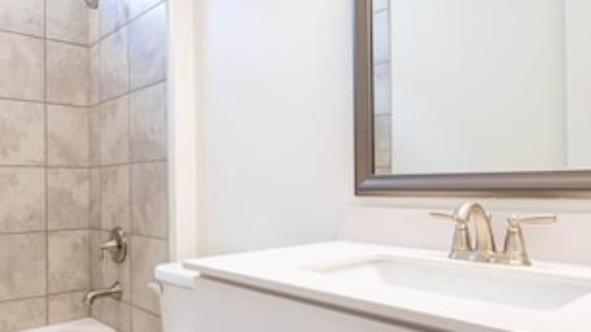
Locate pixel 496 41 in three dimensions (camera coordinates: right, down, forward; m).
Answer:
(0.43, -0.27, 1.20)

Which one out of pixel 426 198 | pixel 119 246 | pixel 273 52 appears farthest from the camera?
pixel 119 246

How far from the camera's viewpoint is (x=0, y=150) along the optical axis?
194 cm

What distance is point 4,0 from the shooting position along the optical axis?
2.03 m

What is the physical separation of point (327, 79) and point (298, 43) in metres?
0.16

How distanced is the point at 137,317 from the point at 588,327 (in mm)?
1721

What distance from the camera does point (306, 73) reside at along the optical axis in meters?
1.49

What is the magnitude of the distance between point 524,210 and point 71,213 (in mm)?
1906

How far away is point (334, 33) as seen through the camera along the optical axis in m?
1.45

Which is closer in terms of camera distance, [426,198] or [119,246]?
[426,198]

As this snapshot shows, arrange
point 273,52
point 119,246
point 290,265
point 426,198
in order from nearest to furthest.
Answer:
1. point 290,265
2. point 426,198
3. point 273,52
4. point 119,246

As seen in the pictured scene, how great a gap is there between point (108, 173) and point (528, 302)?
1.79 meters

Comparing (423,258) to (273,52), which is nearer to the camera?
(423,258)

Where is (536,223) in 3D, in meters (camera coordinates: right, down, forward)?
(0.46, 0.12, 1.01)

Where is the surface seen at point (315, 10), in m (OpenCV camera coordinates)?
(0.04, -0.44, 1.48)

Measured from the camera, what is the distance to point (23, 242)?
1.97 meters

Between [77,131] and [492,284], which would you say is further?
[77,131]

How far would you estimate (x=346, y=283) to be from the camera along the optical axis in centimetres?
80

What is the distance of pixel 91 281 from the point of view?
2168mm

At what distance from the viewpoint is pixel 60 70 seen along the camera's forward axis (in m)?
2.18

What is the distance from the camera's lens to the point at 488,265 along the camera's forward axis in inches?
37.3

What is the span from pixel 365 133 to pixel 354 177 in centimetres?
12

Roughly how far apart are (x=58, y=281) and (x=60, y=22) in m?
1.24
